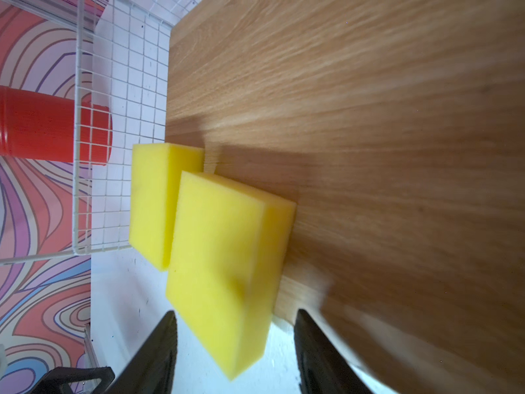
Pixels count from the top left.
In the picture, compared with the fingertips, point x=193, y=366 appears lower.
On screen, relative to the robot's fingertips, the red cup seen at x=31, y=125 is higher.
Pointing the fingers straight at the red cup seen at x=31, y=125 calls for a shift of 290 mm to the left and 29 mm up.
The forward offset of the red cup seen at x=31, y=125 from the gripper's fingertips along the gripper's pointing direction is 275 mm.
